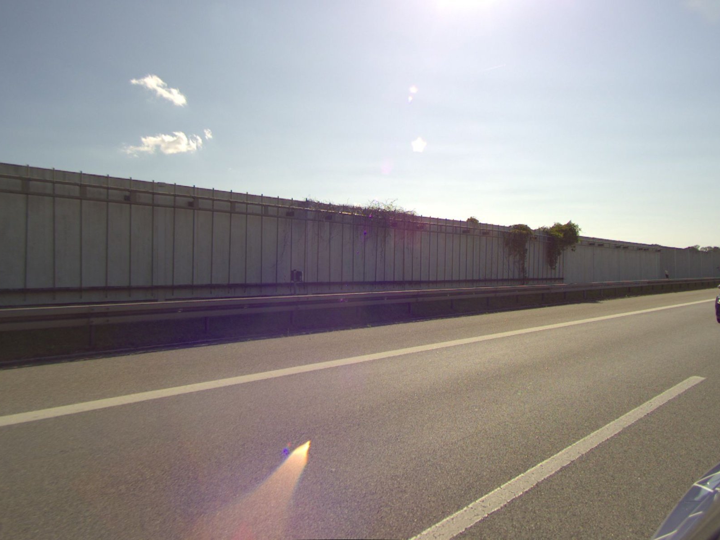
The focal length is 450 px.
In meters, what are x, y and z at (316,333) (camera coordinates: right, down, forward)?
(-0.92, 1.27, 9.30)

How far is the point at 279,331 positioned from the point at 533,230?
49.4ft

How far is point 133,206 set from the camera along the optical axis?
9369mm

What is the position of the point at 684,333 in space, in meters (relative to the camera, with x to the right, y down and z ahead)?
(7.27, 1.37, 10.23)

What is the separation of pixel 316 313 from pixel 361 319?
1164mm

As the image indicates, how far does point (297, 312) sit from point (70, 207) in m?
5.30

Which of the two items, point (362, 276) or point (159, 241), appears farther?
point (362, 276)

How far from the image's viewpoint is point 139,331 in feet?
27.8

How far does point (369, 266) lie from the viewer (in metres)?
14.0

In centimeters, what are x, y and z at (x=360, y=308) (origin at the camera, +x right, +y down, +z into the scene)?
(2, 93, 1144)

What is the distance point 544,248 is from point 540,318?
32.6 ft

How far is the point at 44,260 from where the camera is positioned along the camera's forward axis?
833cm

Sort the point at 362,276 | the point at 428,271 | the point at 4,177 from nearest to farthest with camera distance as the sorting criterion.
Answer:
the point at 4,177, the point at 362,276, the point at 428,271

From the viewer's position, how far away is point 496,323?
1159 cm

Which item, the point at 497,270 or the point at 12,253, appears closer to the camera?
the point at 12,253

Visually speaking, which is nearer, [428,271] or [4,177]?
[4,177]

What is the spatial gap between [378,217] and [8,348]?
9626 mm

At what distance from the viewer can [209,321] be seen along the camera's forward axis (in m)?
8.76

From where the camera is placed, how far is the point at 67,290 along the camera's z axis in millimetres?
8464

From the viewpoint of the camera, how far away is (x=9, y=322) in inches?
253

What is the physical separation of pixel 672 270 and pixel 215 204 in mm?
36873

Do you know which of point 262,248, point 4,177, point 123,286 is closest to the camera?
point 4,177

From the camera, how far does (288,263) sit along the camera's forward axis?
39.3 feet
